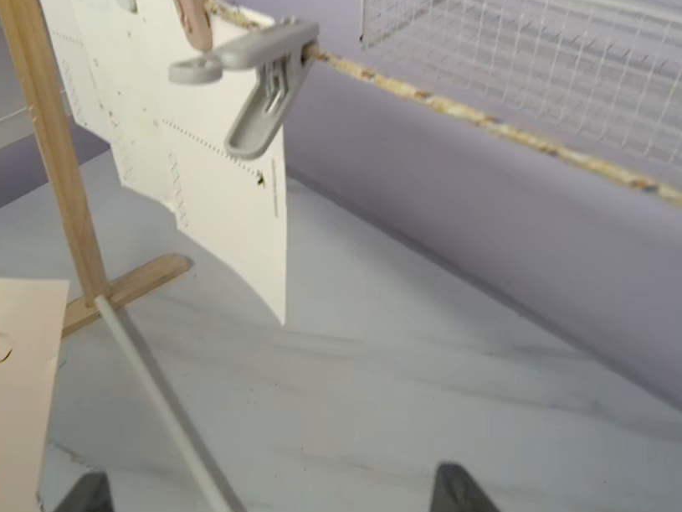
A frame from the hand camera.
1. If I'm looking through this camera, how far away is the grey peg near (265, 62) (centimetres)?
15.8 cm
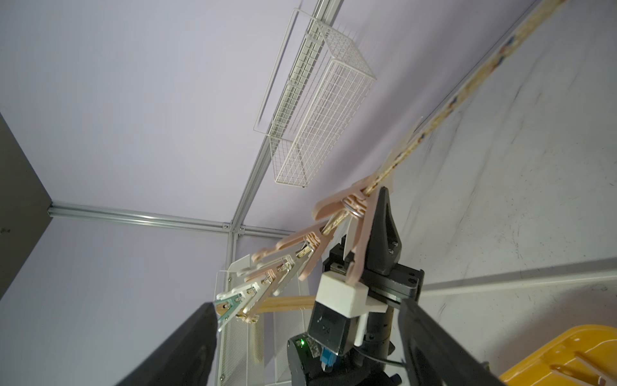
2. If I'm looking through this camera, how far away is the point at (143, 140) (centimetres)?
54.7 cm
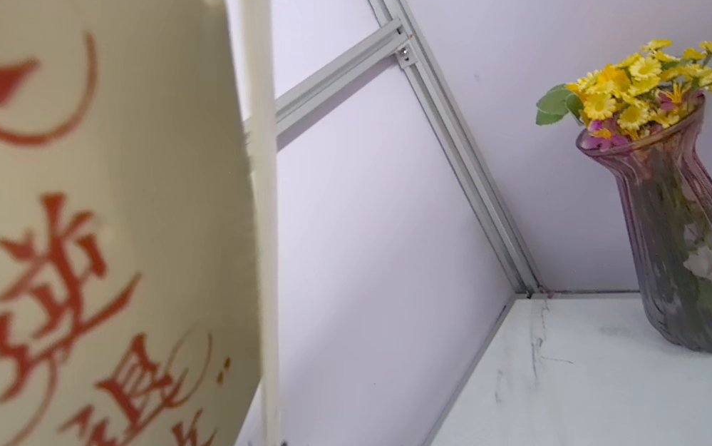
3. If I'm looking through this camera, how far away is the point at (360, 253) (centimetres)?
56.8 cm
